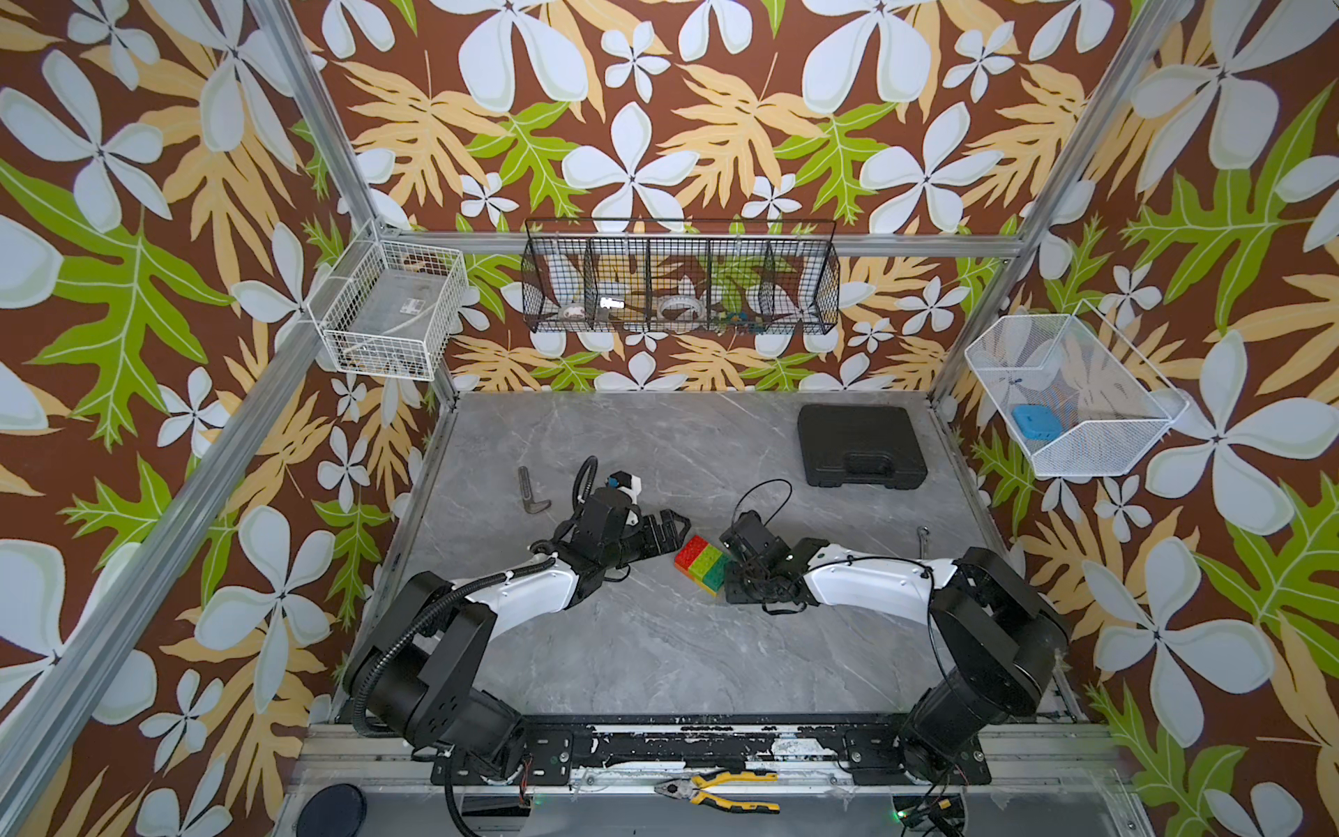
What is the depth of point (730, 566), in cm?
82.9
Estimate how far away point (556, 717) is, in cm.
80.3
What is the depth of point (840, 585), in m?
0.60
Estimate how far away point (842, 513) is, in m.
1.04
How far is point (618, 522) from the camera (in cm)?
71.9
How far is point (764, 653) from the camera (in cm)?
85.8
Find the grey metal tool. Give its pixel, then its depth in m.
(531, 506), 1.026 m
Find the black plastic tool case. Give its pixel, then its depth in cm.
(886, 450), 104.8 cm
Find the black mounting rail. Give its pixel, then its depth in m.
(845, 748), 0.766 m
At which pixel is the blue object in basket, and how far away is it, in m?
(1038, 422), 0.818 m
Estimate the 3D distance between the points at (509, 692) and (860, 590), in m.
0.58
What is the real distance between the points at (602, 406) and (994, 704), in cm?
92.8
